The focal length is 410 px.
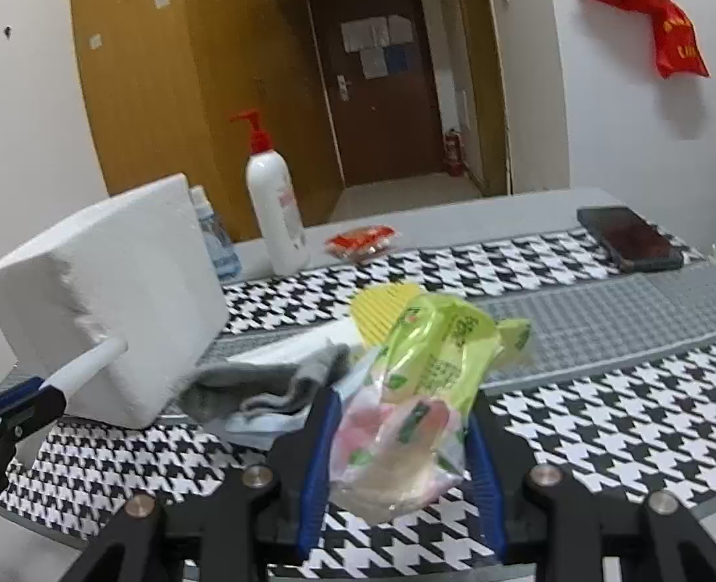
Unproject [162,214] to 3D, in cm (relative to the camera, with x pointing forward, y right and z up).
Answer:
(31.8, -17.1, 6.6)

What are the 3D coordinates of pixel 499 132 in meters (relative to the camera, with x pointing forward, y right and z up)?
(2.538, 0.958, 1.110)

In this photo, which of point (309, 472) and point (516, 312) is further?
point (516, 312)

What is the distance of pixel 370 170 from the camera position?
12.774 ft

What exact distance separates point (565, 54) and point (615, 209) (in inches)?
37.83

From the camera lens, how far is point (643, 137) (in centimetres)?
110.8

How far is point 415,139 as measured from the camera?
3711 millimetres

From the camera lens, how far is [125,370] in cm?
26.5

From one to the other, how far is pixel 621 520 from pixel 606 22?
1.502 m

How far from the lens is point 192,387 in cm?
21.2

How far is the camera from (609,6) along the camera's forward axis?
90.7 centimetres

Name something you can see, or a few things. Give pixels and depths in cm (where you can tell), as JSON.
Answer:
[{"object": "pump bottle", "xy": [274, 203], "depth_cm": 44.2}, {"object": "green-and-clear plastic bag", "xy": [426, 394]}]

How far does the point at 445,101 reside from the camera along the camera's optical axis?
349.4 centimetres

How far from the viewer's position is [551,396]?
9.02 inches

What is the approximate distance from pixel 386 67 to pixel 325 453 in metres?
3.942

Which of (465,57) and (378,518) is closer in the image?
(378,518)

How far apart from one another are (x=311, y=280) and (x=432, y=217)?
0.203 metres

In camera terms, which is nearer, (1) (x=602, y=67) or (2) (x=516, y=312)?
(2) (x=516, y=312)
